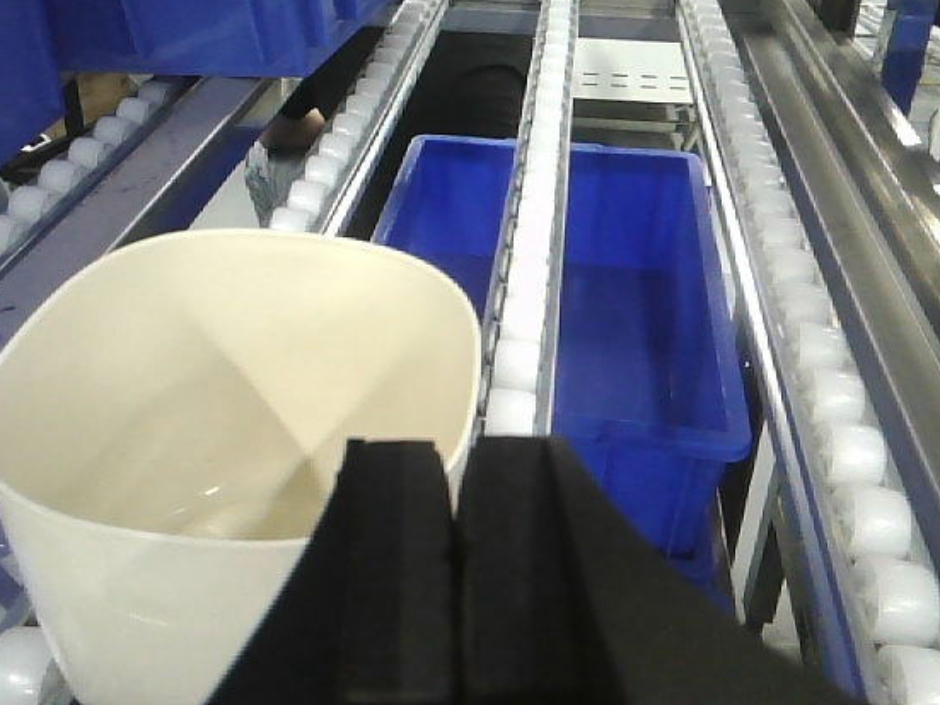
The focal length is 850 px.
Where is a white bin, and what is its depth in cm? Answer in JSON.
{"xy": [234, 400], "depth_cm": 31.7}
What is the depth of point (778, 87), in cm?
81.7
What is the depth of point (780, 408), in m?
0.409
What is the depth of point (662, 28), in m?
0.986
